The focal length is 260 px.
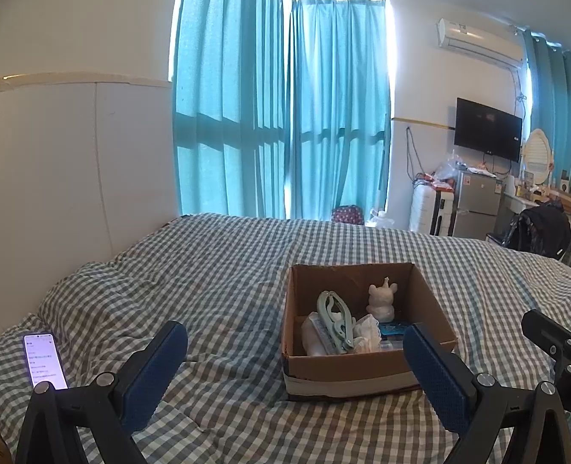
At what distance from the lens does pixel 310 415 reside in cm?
27.6

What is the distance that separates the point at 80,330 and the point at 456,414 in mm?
540

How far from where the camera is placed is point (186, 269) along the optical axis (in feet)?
1.920

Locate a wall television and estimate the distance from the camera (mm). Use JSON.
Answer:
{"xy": [488, 129], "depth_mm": 1641}

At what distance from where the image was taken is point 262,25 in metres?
1.396

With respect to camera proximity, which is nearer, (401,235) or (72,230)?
(72,230)

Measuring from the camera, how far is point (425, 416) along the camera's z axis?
0.247 m

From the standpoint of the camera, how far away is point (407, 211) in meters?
2.185

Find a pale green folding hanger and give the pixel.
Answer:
(335, 318)

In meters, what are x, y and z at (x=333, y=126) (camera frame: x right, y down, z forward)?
(0.431, -0.972, 2.251)

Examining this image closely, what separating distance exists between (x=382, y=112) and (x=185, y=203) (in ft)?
6.233

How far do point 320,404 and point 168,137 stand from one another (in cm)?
87.7

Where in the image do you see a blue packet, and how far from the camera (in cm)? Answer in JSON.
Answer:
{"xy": [394, 329], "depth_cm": 35.6}

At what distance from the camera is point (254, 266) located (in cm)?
59.5

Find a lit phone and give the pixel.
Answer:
(45,360)

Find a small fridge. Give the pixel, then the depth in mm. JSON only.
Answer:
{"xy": [477, 203], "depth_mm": 1627}

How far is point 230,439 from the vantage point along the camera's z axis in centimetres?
23.4

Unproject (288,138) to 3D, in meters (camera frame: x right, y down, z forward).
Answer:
(0.021, -0.853, 2.283)

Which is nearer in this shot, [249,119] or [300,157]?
[249,119]

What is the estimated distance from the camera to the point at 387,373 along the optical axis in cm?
26.4

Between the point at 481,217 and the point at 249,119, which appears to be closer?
the point at 249,119

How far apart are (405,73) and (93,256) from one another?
2451mm

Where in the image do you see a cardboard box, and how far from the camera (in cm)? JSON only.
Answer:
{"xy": [347, 367], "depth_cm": 25.9}
